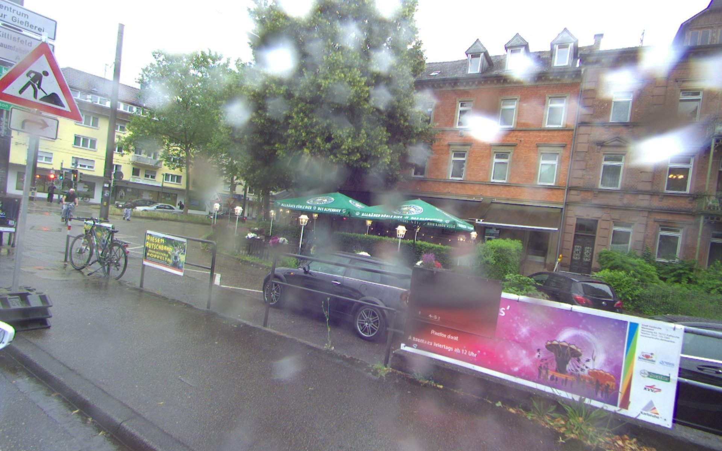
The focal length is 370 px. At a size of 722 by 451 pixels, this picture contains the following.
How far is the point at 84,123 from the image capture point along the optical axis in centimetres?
428

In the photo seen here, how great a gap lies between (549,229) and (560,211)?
2.91 meters

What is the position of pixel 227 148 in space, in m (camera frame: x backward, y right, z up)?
(-24.98, -9.11, 5.64)

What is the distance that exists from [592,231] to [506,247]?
8.23 meters

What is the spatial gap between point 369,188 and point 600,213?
49.8 ft

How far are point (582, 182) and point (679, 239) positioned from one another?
5456 mm

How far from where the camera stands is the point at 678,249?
19.7m

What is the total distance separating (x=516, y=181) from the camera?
77.3 feet

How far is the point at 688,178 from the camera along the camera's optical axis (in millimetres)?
23578

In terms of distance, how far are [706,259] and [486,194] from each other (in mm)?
11509

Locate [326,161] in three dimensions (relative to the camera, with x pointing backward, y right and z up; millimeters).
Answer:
(-18272, -1785, 3494)

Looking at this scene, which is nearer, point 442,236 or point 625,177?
point 625,177

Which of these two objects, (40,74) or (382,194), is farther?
(382,194)

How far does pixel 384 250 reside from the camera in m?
20.0

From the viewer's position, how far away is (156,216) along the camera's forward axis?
34.1m

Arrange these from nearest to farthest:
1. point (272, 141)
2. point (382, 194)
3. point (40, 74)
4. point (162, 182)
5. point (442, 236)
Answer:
point (40, 74), point (272, 141), point (442, 236), point (382, 194), point (162, 182)

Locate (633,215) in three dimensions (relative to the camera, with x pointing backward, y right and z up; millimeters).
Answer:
(-20498, 14974, 1046)

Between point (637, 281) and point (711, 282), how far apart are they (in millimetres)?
5273

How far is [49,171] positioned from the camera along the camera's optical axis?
142ft

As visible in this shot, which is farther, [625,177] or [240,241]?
[625,177]

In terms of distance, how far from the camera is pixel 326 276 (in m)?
7.26

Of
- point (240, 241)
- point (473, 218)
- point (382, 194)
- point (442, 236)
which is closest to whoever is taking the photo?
point (240, 241)

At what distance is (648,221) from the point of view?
2022cm
